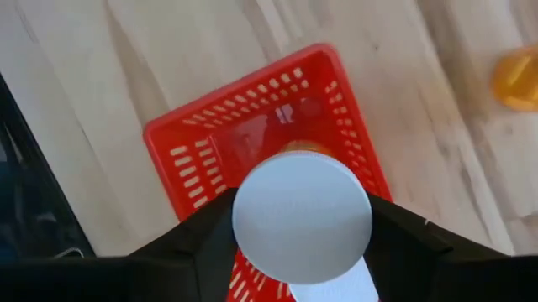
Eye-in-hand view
For a time-of-flight sensor at the lens, would the bottle near (514, 82) or the white cap near (301, 217) return its echo later? Answer the white cap near (301, 217) or the bottle near (514, 82).
the bottle
If the bottle near (514, 82) is to end up where the white cap near (301, 217) is now, must it go right or left in the camera view?
left
If the gripper always grabs whichever remaining object is closest to the camera, would it grab the white cap near (301, 217) later than the bottle near (514, 82)?
no
If you listed the objects in the order a Hebrew reader scans a line, which comes last, the bottle near (514, 82) or the white cap near (301, 217)?
the white cap
